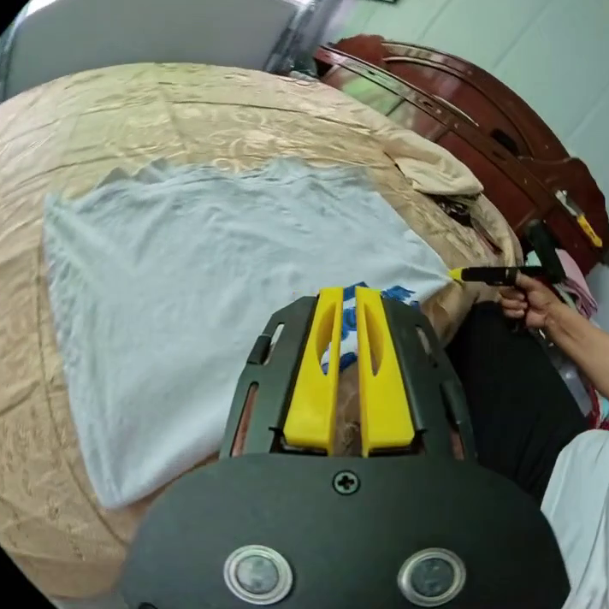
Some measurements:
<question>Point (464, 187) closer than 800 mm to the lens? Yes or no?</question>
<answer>no</answer>
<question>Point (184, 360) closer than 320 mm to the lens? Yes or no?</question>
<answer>no</answer>
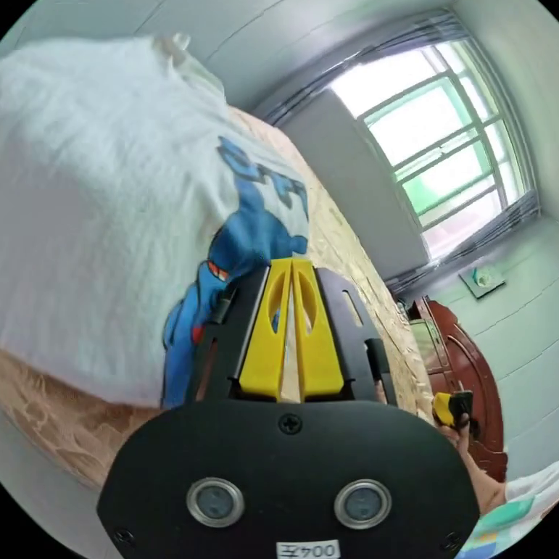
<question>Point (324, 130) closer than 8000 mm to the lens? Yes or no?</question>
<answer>yes</answer>
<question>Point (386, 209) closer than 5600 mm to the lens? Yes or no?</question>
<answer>yes</answer>
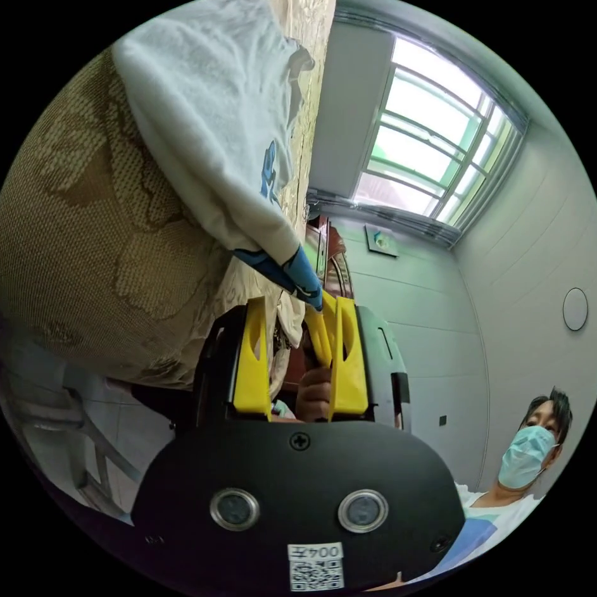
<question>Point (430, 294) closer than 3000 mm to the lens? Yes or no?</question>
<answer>no</answer>
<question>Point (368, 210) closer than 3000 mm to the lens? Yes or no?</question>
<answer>no</answer>
